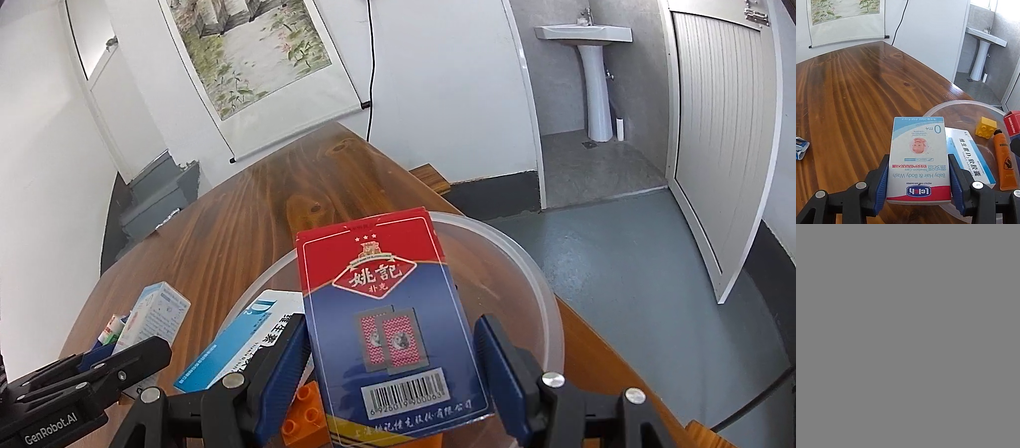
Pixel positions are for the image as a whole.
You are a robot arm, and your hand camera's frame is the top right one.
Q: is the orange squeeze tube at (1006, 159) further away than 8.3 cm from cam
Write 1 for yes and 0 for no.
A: 1
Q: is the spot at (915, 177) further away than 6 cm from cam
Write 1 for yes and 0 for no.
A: 1
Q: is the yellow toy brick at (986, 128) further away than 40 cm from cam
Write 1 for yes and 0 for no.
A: 0
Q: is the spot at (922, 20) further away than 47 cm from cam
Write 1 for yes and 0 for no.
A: 1
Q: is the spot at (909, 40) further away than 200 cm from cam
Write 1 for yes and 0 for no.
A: 0
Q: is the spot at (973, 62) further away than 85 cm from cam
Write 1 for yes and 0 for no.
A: 1
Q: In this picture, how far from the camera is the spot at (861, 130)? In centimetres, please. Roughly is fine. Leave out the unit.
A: 24
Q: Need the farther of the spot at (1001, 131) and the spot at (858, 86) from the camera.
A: spot at (858, 86)
